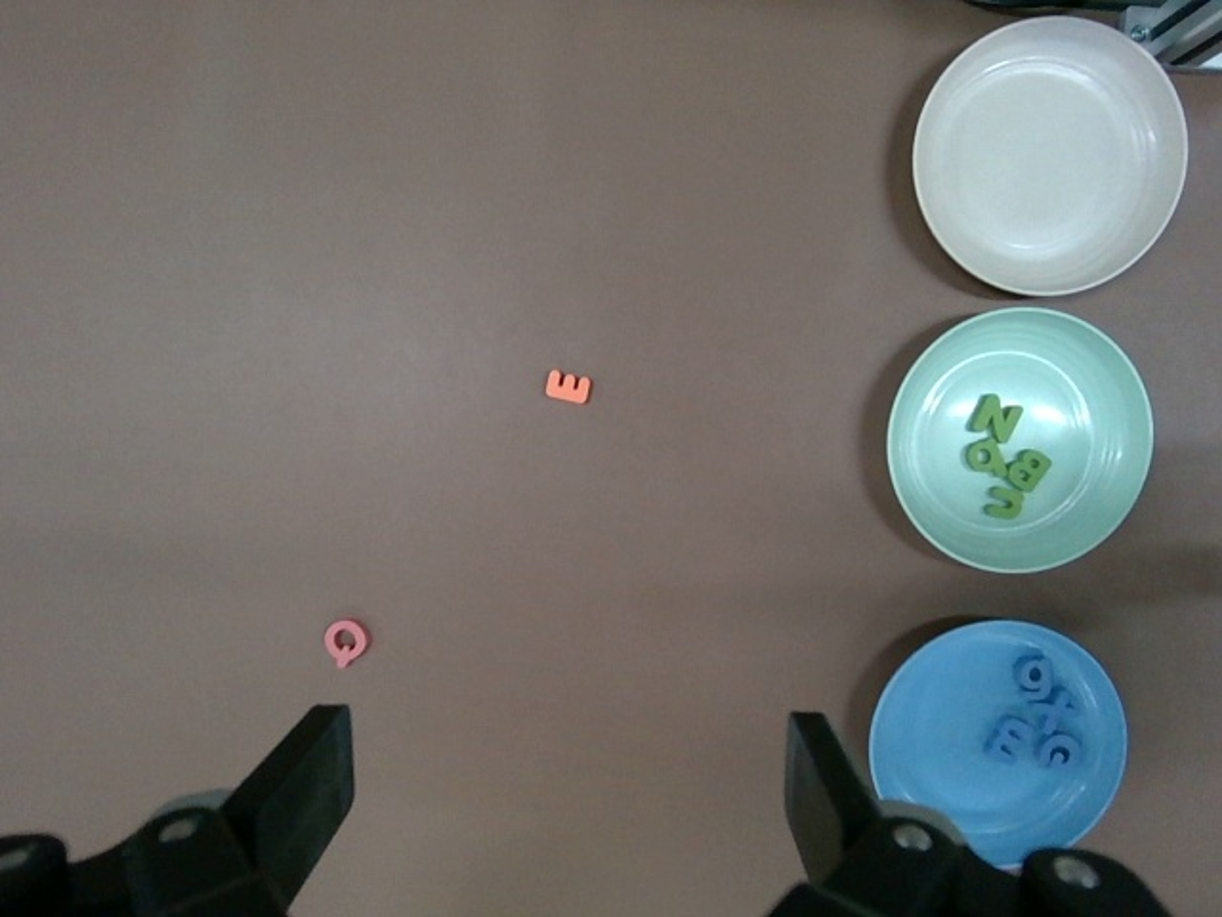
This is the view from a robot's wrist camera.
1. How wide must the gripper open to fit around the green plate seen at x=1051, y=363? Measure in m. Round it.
Approx. 0.20 meters.
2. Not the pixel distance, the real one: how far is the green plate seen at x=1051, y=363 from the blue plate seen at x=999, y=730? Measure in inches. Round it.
Approx. 11 inches.
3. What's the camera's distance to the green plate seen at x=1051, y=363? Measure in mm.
Approx. 561 millimeters.
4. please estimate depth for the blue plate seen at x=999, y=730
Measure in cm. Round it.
Approx. 58 centimeters.
